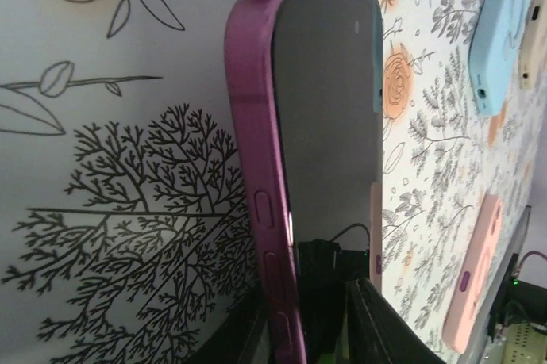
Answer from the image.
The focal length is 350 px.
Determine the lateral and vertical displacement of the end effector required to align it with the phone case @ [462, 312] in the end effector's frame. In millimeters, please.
right by 129; down by 162

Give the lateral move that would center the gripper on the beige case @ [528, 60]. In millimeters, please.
right by 226

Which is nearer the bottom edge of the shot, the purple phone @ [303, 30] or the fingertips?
The fingertips

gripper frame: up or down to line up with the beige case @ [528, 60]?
up

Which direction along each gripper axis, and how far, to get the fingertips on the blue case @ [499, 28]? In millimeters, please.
right by 117; up by 63; forward by 164

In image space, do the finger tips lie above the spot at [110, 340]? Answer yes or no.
Yes

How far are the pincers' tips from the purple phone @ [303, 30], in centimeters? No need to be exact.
7

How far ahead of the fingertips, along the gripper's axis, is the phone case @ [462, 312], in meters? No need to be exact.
0.15

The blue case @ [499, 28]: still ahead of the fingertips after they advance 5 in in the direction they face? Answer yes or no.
Yes

